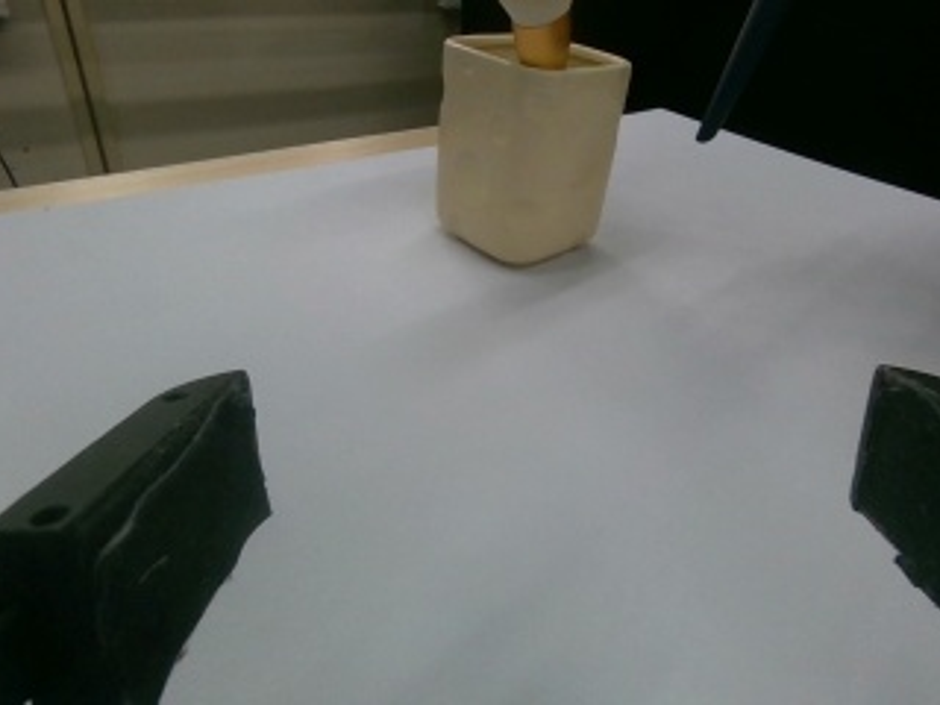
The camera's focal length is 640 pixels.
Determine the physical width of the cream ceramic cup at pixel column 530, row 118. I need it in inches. 3.8 inches
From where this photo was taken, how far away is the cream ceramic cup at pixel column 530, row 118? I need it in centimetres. 31.2 centimetres
